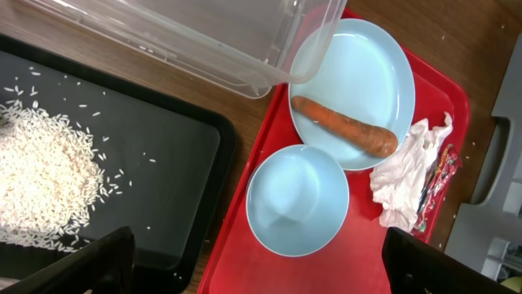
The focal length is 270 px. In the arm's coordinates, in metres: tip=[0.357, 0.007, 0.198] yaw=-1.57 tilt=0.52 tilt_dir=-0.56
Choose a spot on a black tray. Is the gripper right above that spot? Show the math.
Black tray: pixel (155, 125)
Where the gripper would land: (205, 174)
Gap right in the image ≈ -0.052 m
Gap up in the image ≈ 0.053 m
Image right, in the arm's axes = (cos(yaw), sin(yaw)) = (cos(-1.57), sin(-1.57)) = (0.001, -1.000)
Image up, in the arm's axes = (-sin(yaw), cos(yaw)) = (1.000, 0.001)
Move = gap right × image right + gap up × image up = -0.052 × (0.001, -1.000) + 0.053 × (1.000, 0.001) = (0.053, 0.052) m
Goal = tip + move = (0.357, 0.007) + (0.053, 0.052) = (0.410, 0.059) m
Length of the move = √(0.053² + 0.052²) = 0.074 m
Lined up (within 0.02 m)? 0.074 ≥ 0.02, so no
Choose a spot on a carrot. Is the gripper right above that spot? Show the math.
Carrot: pixel (372, 138)
Where the gripper would land: (205, 174)
Gap right in the image ≈ 0.193 m
Gap up in the image ≈ 0.043 m
Image right, in the arm's axes = (cos(yaw), sin(yaw)) = (cos(-1.57), sin(-1.57)) = (0.001, -1.000)
Image up, in the arm's axes = (-sin(yaw), cos(yaw)) = (1.000, 0.001)
Move = gap right × image right + gap up × image up = 0.193 × (0.001, -1.000) + 0.043 × (1.000, 0.001) = (0.043, -0.193) m
Goal = tip + move = (0.357, 0.007) + (0.043, -0.193) = (0.400, -0.186) m
Length of the move = √(0.043² + (-0.193)²) = 0.198 m
Lined up (within 0.02 m)? 0.198 ≥ 0.02, so no
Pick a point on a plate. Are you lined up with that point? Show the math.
Plate: pixel (361, 85)
Where the gripper would land: (205, 174)
Gap right in the image ≈ 0.200 m
Gap up in the image ≈ 0.113 m
Image right, in the arm's axes = (cos(yaw), sin(yaw)) = (cos(-1.57), sin(-1.57)) = (0.001, -1.000)
Image up, in the arm's axes = (-sin(yaw), cos(yaw)) = (1.000, 0.001)
Move = gap right × image right + gap up × image up = 0.200 × (0.001, -1.000) + 0.113 × (1.000, 0.001) = (0.113, -0.200) m
Goal = tip + move = (0.357, 0.007) + (0.113, -0.200) = (0.470, -0.193) m
Length of the move = √(0.113² + (-0.200)²) = 0.230 m
Lined up (within 0.02 m)? 0.230 ≥ 0.02, so no
